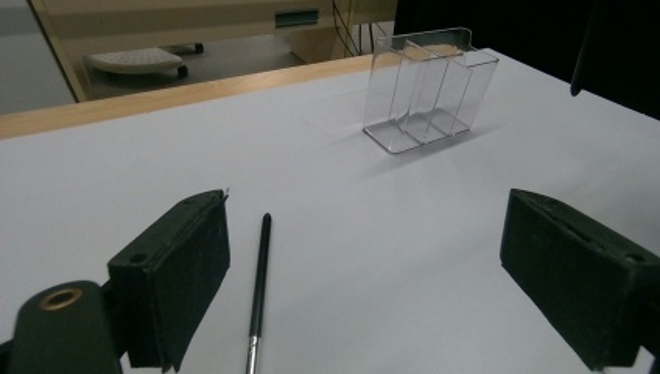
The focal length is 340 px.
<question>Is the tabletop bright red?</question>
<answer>No, the tabletop is white or pale grey.</answer>
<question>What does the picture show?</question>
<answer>Between two dark gripper jaws, a white tabletop holds a thin black-handled tool and a clear divided container, with furniture in the background.</answer>
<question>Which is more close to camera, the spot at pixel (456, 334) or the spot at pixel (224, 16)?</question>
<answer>spot at pixel (456, 334)</answer>
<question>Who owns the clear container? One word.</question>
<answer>Unknown</answer>
